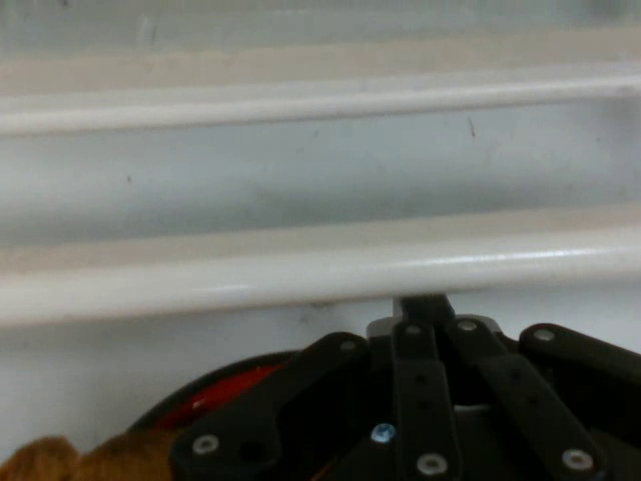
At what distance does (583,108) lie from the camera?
288 millimetres

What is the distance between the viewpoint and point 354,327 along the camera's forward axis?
0.253 meters

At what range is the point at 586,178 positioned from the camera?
0.900 ft

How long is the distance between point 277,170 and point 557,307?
0.136 metres

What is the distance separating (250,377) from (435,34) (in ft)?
0.697

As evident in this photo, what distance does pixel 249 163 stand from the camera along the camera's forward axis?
284mm

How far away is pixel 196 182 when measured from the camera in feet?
0.926

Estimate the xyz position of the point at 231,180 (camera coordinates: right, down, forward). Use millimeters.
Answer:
(-42, -27, 282)

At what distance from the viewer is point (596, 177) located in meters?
0.274

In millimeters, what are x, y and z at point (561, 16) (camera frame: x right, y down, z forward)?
(122, -114, 311)

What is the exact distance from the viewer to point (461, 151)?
0.926 ft

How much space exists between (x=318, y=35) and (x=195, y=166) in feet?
0.316

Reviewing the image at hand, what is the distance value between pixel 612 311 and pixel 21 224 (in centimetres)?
26.1

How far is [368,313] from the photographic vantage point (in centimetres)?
25.4

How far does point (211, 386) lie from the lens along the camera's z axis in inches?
6.82

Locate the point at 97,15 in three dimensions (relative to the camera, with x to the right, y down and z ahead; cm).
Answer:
(-11.9, -12.0, 32.6)

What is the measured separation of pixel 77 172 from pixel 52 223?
0.026 meters

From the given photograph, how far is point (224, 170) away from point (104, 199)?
57 mm
